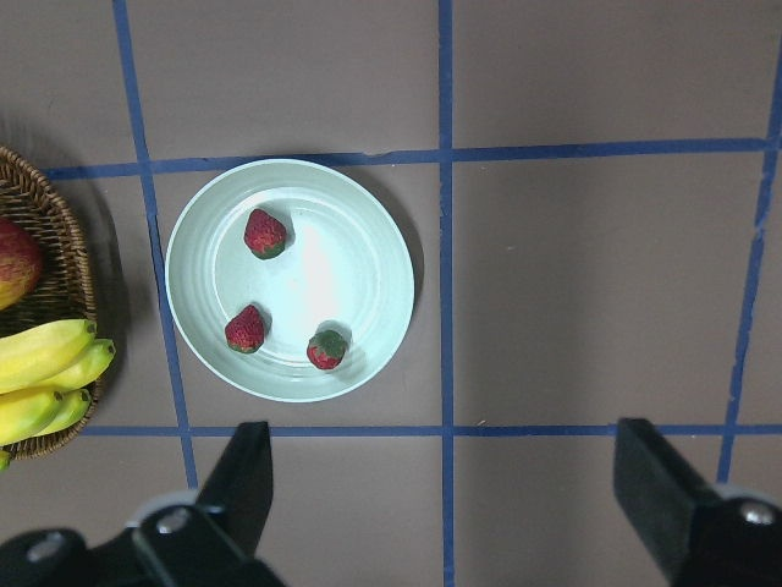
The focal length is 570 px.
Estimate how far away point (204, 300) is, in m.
0.470
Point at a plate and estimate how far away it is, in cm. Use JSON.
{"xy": [347, 263], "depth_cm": 46.0}
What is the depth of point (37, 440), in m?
0.496
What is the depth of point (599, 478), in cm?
50.7
